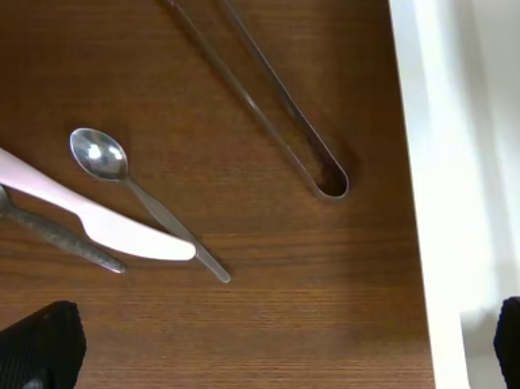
(1) Quick sanity check: is the silver spoon at (x=97, y=151) closer than 10 centimeters to the end effector tips?
Solution: No
(2) Straight-line distance, gripper fingertips to the shiny metal utensil at (x=332, y=192), in cm?
Solution: ~20.7 centimeters
